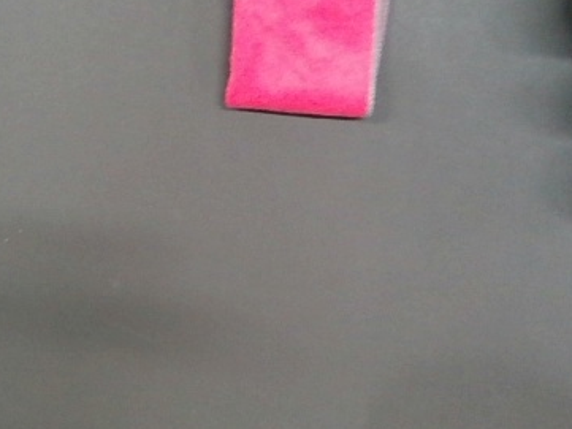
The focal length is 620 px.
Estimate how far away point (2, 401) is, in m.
0.624
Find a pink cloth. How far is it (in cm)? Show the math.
Pixel: (308, 16)
Opposite edges: (234, 30), (381, 42)
Apparent size = sqrt((381 - 234)^2 + (42 - 30)^2) = 147 px
True size: about 11.8 cm
Depth = focal length * true size / apparent size = 620 * 11.8 / 147 = 49.8 cm
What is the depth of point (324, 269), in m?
0.557
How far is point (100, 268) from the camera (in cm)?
57.7
